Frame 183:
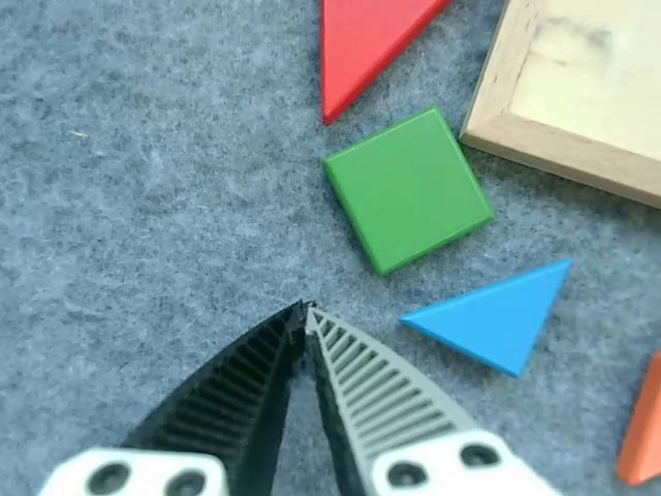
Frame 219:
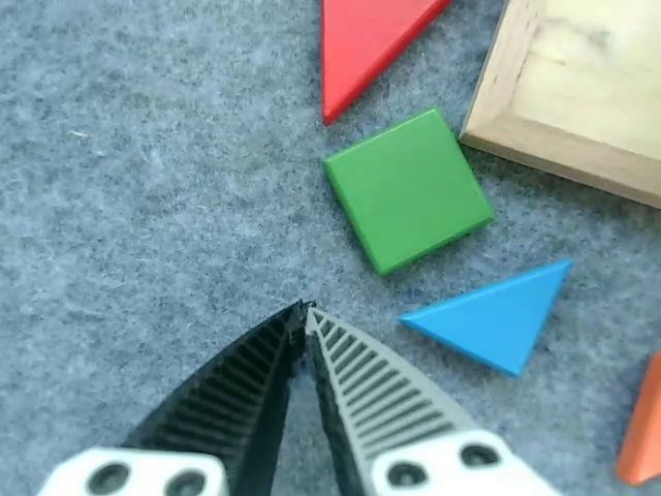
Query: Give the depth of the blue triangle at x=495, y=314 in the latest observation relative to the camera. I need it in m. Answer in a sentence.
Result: The blue triangle at x=495, y=314 in the latest observation has a depth from the camera of 0.123 m.
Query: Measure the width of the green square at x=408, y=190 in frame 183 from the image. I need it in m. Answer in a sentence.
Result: The estimated width of the green square at x=408, y=190 in frame 183 is 0.034 m.
